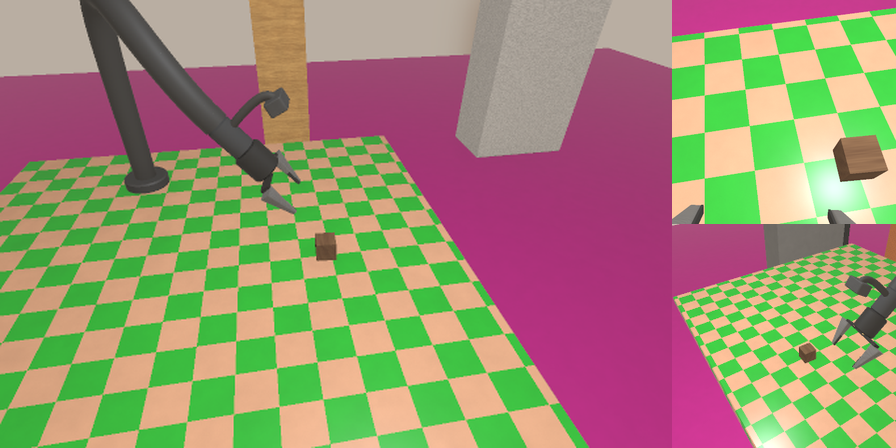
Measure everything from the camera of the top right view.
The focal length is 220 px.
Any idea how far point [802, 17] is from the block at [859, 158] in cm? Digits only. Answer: 157.4
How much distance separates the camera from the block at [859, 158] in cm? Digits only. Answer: 19.8
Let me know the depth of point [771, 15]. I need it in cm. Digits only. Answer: 159.6
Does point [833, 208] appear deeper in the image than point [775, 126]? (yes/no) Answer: no
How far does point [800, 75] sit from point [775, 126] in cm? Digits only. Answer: 8.1
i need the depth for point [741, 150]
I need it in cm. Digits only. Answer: 23.3
